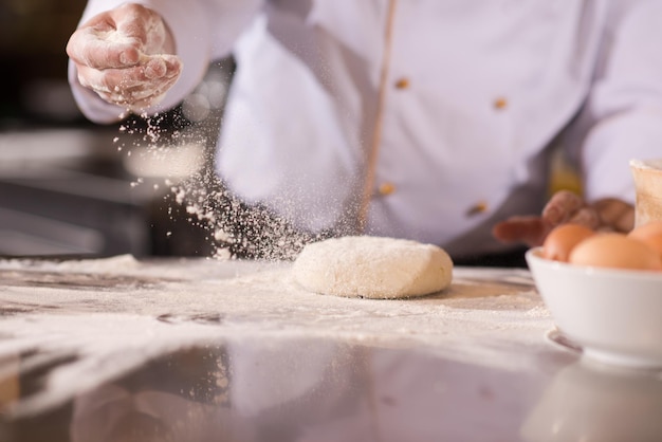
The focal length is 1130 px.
The camera is separated from point (345, 105) by 1.657 metres.
By my estimate, the raw dough is 1.193 metres from the camera.
Comparing how far point (105, 367) and point (525, 78) are from the camera, the farther is point (525, 78).
